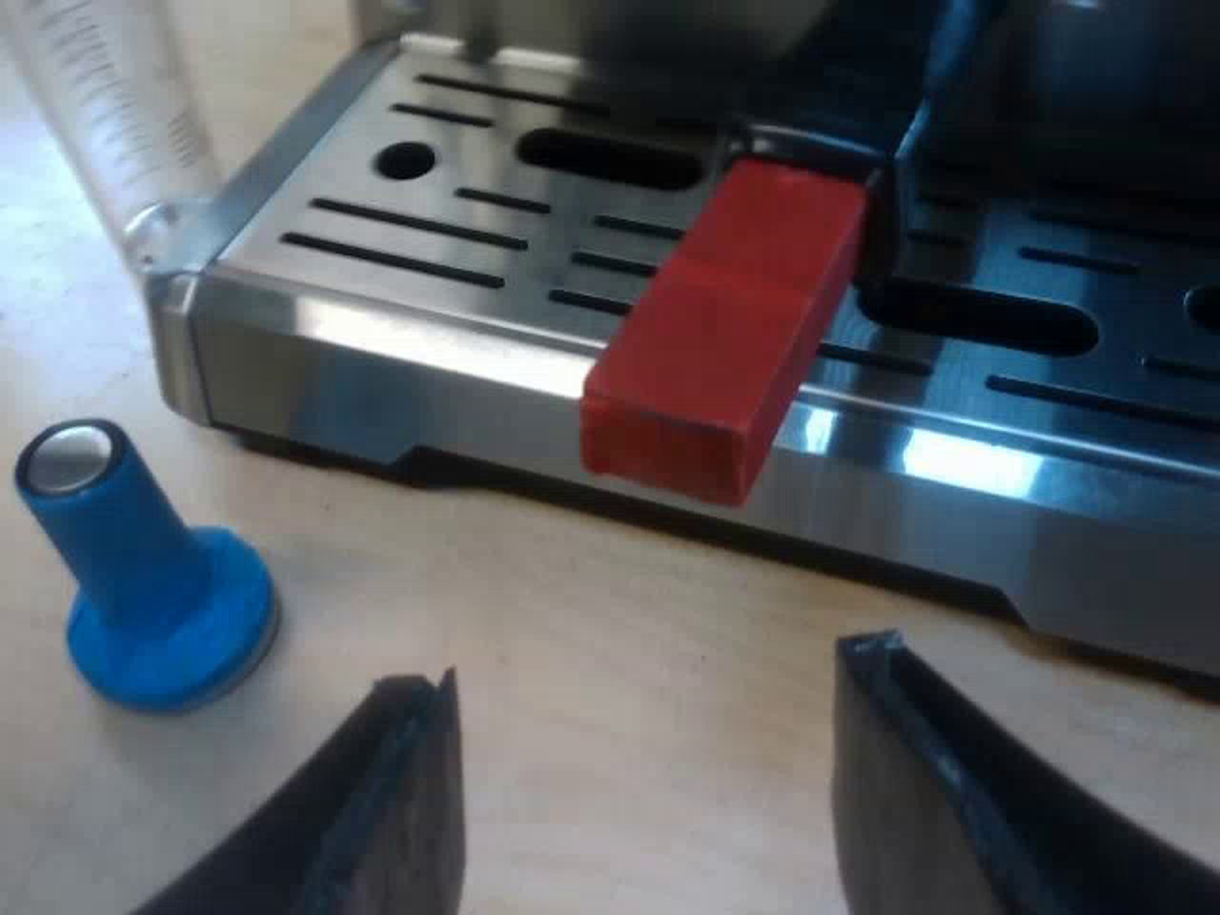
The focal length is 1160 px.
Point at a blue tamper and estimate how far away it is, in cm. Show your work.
Pixel: (143, 572)
Edges: (108, 421), (199, 704)
Size in the image = sqrt((199 - 108)^2 + (704 - 421)^2) = 297 px
Real size ≈ 7.4 cm
Depth = focal length * real size / size in the image = 1160 * 7.4 / 297 = 28.9 cm
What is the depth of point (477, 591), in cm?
30.9
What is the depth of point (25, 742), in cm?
29.0
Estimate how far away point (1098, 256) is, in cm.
29.3
